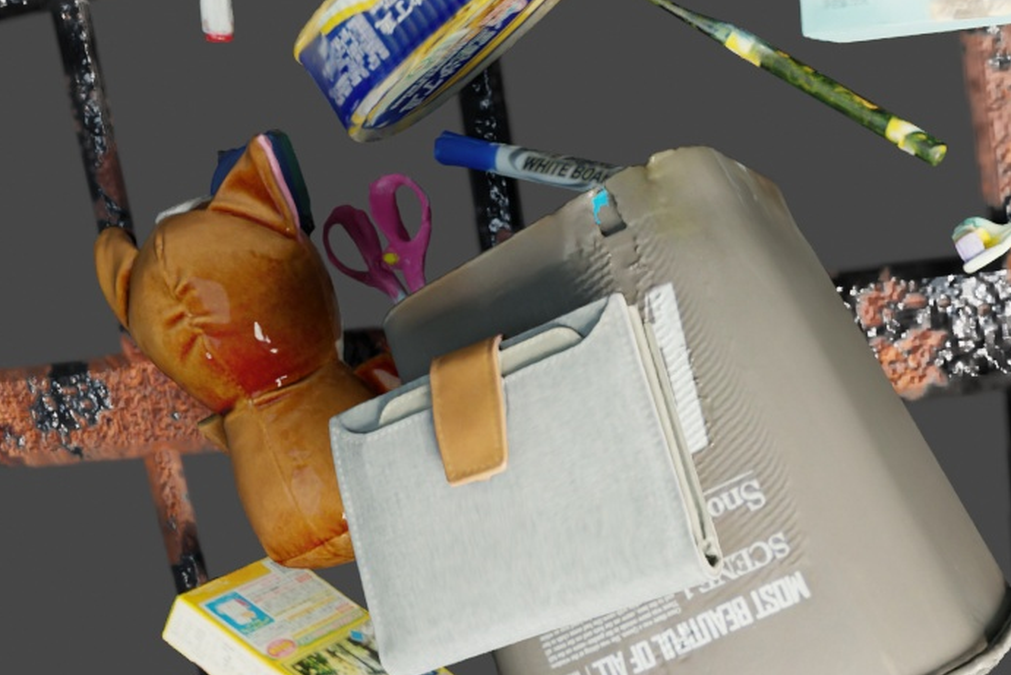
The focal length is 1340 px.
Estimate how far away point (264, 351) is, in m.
0.600
